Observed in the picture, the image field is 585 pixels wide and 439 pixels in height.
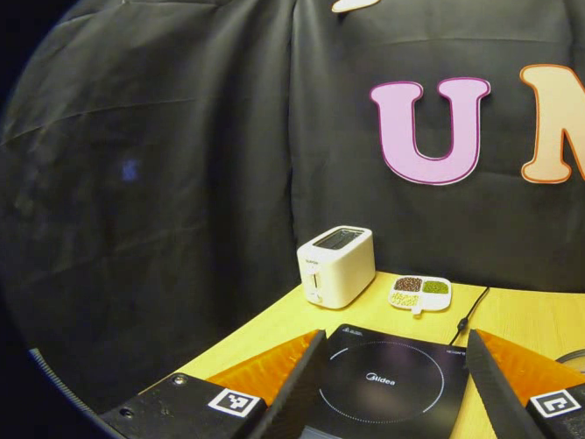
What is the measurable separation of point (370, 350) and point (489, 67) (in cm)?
69.1

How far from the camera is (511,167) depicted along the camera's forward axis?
447 millimetres

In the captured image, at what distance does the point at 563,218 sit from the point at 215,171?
88.6 centimetres

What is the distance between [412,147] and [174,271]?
28.29 inches

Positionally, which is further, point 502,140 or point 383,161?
point 383,161

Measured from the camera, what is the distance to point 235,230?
2.699 ft

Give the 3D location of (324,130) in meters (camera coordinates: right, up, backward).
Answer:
(0.077, 0.280, -0.751)

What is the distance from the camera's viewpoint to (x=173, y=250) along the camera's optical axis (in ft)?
2.339

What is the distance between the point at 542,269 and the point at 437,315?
29.8cm

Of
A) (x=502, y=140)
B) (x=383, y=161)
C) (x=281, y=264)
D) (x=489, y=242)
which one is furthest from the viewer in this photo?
(x=281, y=264)

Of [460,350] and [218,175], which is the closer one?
[460,350]

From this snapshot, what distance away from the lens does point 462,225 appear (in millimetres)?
569

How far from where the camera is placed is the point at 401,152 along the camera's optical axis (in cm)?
61.9

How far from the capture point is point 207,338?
0.795 meters

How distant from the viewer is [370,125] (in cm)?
65.7

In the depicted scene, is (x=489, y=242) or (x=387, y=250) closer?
(x=489, y=242)

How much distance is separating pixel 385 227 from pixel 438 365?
1.471 ft

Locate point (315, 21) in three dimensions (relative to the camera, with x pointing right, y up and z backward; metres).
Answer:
(-0.004, 0.690, -0.677)

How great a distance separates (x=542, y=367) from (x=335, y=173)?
733 millimetres

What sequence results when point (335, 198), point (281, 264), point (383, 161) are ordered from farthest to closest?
1. point (281, 264)
2. point (335, 198)
3. point (383, 161)

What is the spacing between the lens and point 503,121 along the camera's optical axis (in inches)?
16.75

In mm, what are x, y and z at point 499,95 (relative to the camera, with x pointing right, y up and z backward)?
(405, 309, -411)

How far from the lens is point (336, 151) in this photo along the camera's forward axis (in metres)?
0.742
